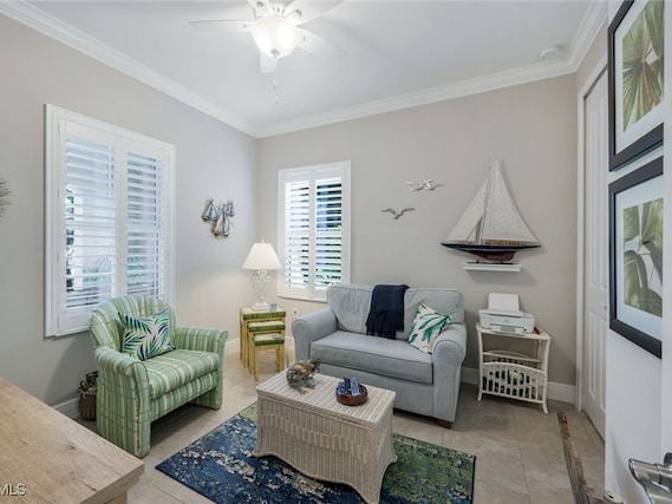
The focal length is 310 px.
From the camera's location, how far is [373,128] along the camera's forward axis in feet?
11.8

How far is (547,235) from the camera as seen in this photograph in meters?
2.88

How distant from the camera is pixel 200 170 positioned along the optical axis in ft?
11.2

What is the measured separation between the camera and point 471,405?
2731 millimetres

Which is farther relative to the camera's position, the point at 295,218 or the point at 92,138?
the point at 295,218

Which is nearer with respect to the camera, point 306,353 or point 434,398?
point 434,398

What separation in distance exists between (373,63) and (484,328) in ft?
8.23

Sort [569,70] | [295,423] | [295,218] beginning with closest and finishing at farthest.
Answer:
[295,423]
[569,70]
[295,218]

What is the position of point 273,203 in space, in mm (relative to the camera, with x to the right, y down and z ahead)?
(-850, -646, 4180)

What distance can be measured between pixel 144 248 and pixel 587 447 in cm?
378

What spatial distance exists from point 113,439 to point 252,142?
3505 mm

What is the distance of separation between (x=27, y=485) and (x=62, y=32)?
2904mm

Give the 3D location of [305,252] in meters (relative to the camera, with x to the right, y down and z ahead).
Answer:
(-0.40, 0.00, 3.97)

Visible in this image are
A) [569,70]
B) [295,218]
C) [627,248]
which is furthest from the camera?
[295,218]

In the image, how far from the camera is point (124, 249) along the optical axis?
8.83 ft

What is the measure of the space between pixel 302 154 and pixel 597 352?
3.45 metres

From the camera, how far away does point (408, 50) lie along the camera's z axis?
2.61m

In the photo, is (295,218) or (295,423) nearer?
(295,423)

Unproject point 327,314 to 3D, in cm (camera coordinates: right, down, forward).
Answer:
(-9, 64, 319)

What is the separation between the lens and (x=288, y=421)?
1.83 meters

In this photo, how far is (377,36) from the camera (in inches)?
95.3

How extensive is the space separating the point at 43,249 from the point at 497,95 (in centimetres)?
401

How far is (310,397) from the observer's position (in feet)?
6.02
